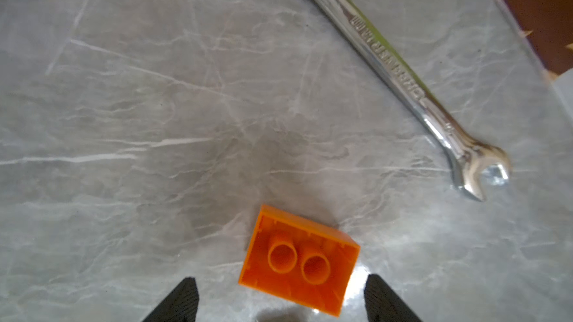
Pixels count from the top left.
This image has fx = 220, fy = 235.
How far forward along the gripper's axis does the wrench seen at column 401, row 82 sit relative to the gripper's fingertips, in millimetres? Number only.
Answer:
63
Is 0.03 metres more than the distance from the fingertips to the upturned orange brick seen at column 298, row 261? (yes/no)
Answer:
yes
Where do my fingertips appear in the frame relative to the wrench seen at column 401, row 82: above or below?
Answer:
below
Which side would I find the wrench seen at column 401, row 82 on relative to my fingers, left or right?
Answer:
right
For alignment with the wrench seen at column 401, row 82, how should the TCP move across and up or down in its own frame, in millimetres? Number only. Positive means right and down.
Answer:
[67, -72]
